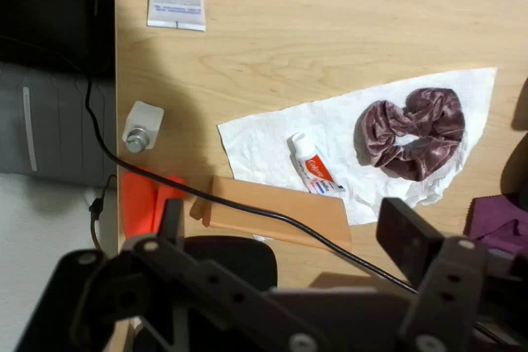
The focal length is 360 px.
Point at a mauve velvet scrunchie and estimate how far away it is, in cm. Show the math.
Location: (432, 121)
Edge pixels: (402, 107), (423, 180)
Size in the image = sqrt((423 - 402)^2 + (180 - 107)^2) = 76 px
Physical size: about 8.3 cm
Depth = focal length * physical size / size in the image = 360 * 8.3 / 76 = 39.3 cm
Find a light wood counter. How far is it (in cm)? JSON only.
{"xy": [291, 57], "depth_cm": 35.2}
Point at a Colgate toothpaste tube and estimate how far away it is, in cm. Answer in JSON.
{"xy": [316, 167], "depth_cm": 40.0}
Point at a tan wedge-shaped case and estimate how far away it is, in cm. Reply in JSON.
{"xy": [287, 202], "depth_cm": 41.3}
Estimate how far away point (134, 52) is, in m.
0.349
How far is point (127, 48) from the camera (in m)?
0.347
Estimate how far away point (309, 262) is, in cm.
49.5
